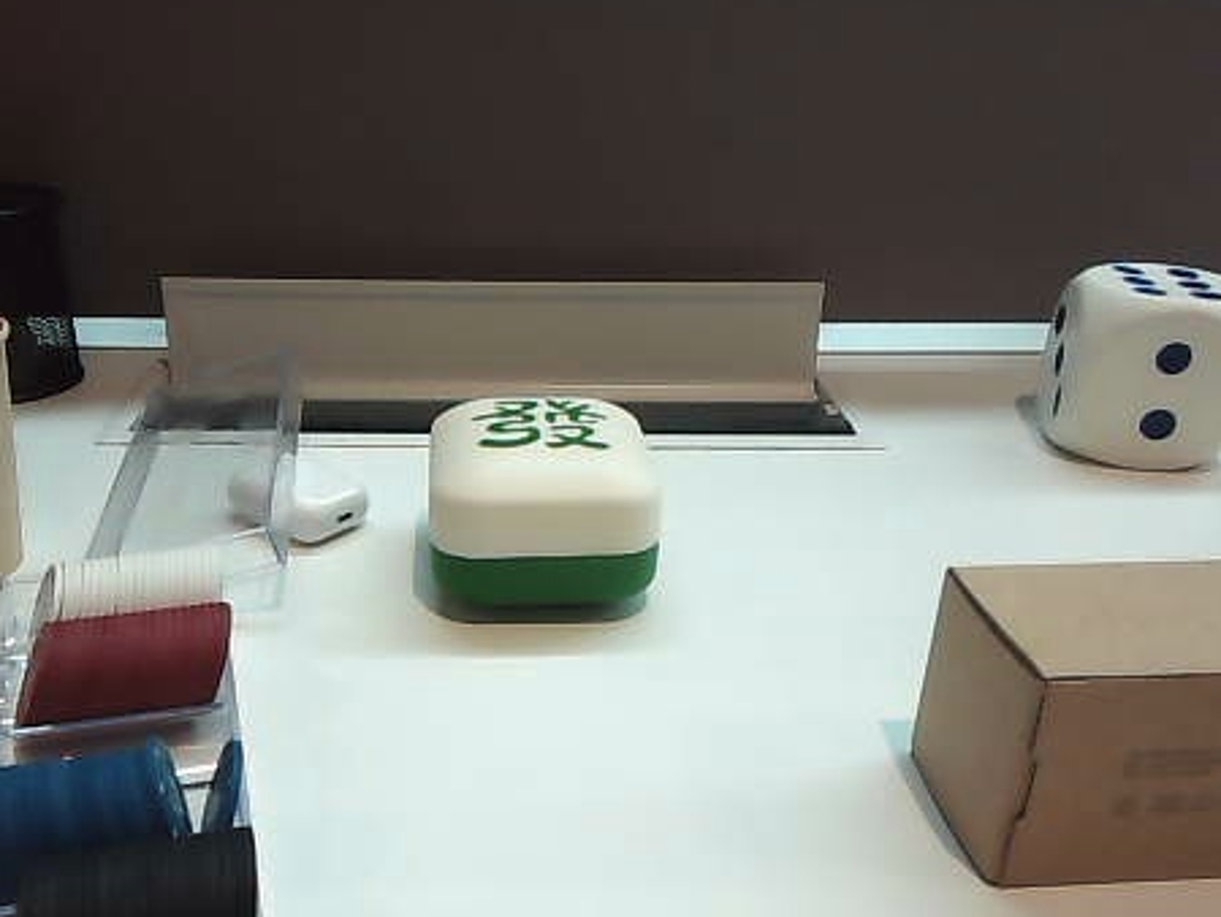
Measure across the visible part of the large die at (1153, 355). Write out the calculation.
Physical span ≈ 10.4 cm
Edges: (1137, 468), (1167, 264)
Span in pixels = √((1167 − 1137)² + (468 − 264)²) = 206 px
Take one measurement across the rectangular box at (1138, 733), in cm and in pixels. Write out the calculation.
Physical span ≈ 8.9 cm
Edges: (1134, 565), (1142, 877)
Span in pixels = √((1142 − 1134)² + (877 − 565)²) = 312 px
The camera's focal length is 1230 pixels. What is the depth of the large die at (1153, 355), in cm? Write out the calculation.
Depth = focal length × physical span ÷ span in pixels = 1230 × 10.4 ÷ 206 = 62.1 cm
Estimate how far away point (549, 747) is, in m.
0.395
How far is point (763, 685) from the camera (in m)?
0.429
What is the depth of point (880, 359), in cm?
74.2
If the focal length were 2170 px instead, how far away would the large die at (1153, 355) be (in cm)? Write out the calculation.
Depth = focal length × physical span ÷ span in pixels = 2170 × 10.4 ÷ 206 = 109.6 cm
